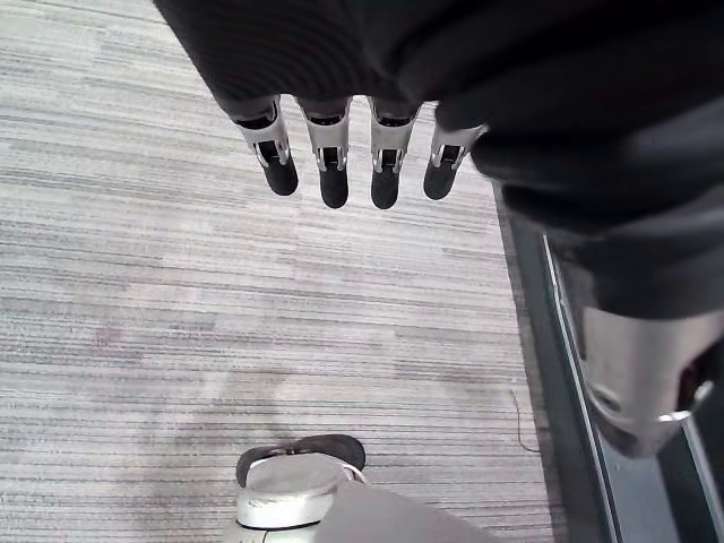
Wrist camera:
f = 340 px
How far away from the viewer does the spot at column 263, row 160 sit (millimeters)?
Approx. 145 mm

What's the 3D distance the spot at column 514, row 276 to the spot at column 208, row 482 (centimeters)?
Approx. 65.6 cm

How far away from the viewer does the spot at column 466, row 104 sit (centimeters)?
Approx. 6.6 cm

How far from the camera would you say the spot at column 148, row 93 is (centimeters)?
Approx. 72.4 cm

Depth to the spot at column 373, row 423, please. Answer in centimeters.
Approx. 56.9 cm

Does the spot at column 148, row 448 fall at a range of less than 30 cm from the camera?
No

